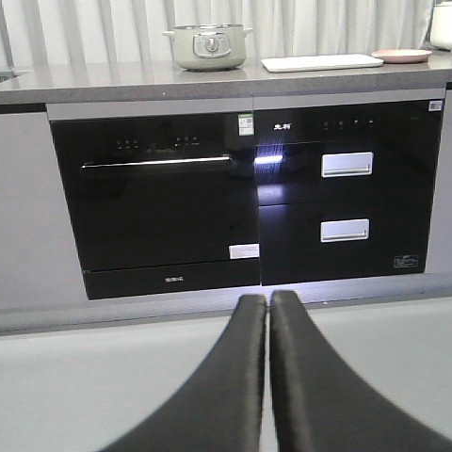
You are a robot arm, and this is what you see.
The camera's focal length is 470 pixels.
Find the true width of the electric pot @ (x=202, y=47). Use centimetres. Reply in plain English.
The electric pot @ (x=202, y=47) has a width of 13.6 cm.
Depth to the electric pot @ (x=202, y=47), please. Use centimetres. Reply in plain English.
The electric pot @ (x=202, y=47) is at a depth of 146.7 cm.
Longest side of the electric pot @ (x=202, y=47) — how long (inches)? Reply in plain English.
The estimated length of the electric pot @ (x=202, y=47) is 9.0 in.
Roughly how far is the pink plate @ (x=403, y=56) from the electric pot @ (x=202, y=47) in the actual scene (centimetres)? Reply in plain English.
Between the pink plate @ (x=403, y=56) and the electric pot @ (x=202, y=47), the distance is 63.8 cm.
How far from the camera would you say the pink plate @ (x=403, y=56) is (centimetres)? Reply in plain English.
From the lens, the pink plate @ (x=403, y=56) is about 150.1 cm away.
